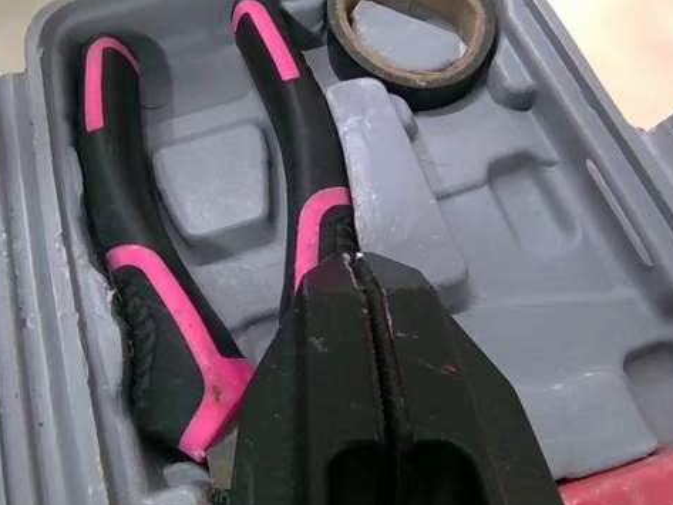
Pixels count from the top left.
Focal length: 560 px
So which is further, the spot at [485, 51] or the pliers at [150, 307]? the spot at [485, 51]
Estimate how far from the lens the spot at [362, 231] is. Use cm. 11.5 cm
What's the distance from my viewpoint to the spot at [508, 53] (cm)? 14.0 cm
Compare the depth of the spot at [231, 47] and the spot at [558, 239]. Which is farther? the spot at [231, 47]
